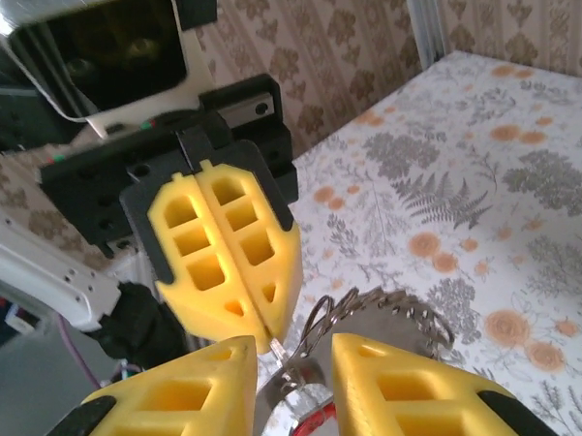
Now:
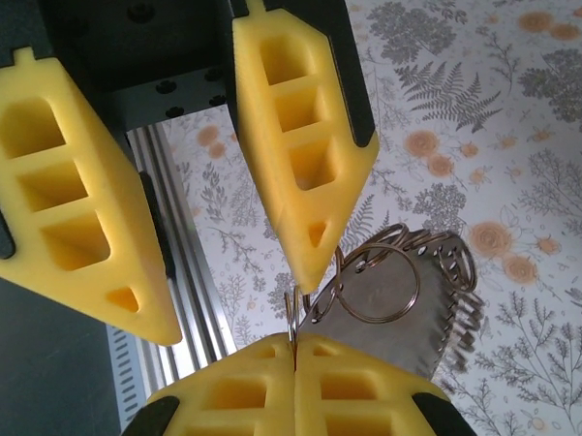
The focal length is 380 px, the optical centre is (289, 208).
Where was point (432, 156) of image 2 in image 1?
[436, 254]
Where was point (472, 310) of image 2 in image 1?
hidden
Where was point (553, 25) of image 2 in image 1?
[521, 133]
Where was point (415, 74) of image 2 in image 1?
[410, 185]
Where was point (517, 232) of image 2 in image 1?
[532, 317]
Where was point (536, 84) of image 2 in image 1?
[518, 181]
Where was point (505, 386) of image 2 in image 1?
out of view
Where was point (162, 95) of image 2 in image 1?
moved
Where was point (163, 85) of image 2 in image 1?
moved
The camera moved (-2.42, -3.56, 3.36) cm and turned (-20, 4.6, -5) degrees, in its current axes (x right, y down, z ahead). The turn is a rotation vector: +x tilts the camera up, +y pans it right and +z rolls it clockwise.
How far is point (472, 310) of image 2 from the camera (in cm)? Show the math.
Same point in image 1: hidden, so can't triangulate
Estimated depth: about 38.1 cm
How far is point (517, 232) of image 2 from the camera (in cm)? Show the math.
Same point in image 1: (532, 317)
Lens distortion: small
Without the rotation = (532, 317) rotated by (20, -4.6, 5) degrees = (478, 197)
Disparity in x = 478 - 517 = -39 px
Pixels from centre = 478 - 289 = 189 px
Depth = (focal length * move right - pixels from centre * move ahead) / disparity = (380 * (-2.42) - 189 * 3.36) / (-39) = (-919.6 - 635.04) / (-39) = -1554.64 / (-39) = 39.9 cm
